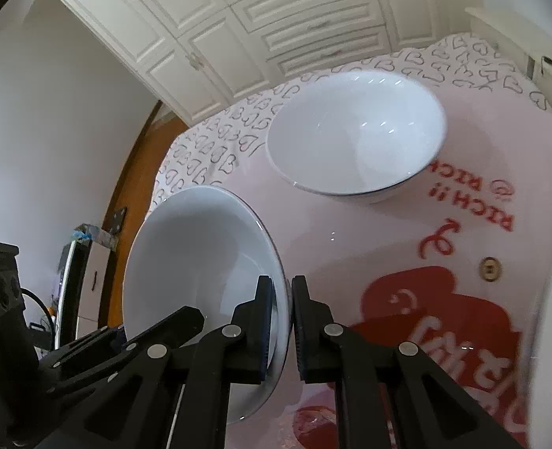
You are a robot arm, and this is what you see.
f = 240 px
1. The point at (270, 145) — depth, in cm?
14.9 centimetres
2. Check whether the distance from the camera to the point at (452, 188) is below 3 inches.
no
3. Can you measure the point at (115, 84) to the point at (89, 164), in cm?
104.2 centimetres
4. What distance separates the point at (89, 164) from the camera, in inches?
70.4 inches
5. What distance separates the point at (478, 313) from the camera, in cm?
10.1 centimetres
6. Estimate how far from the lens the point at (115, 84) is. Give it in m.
1.991 metres
